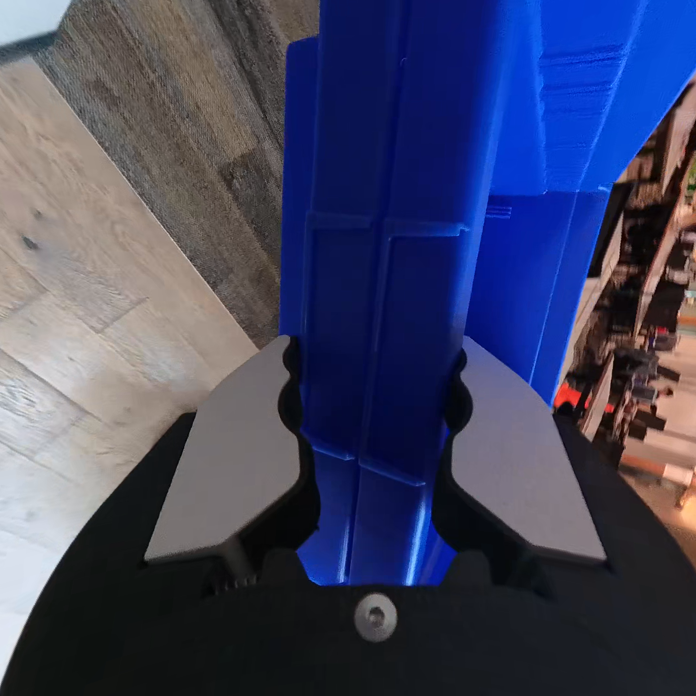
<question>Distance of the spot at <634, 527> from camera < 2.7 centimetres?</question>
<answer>nope</answer>
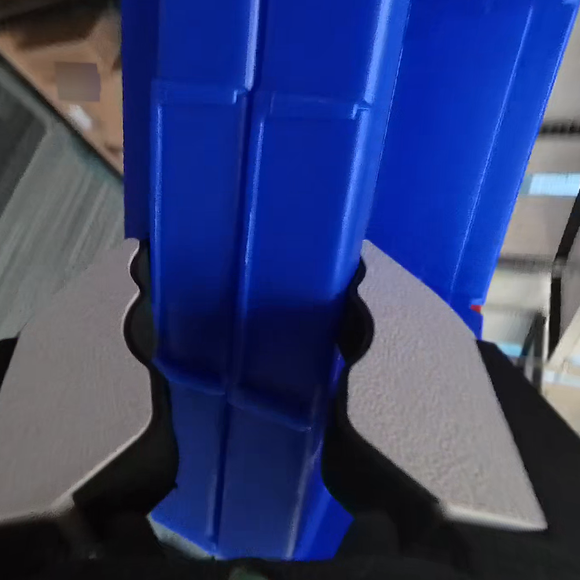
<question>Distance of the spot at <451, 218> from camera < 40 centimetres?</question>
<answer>yep</answer>
